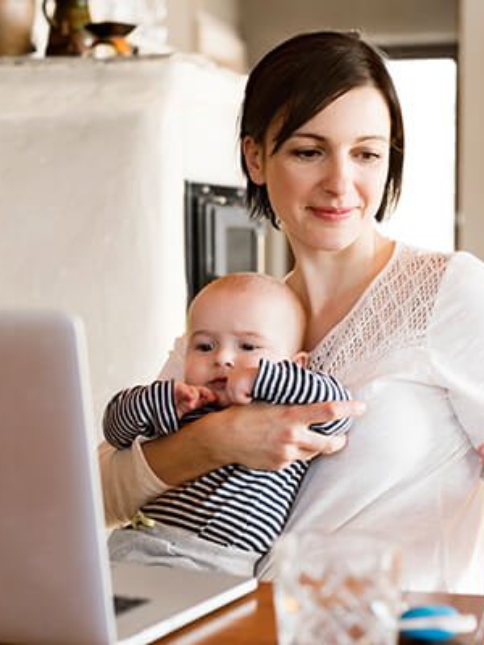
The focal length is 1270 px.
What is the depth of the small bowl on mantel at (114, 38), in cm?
311.3
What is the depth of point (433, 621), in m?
1.02
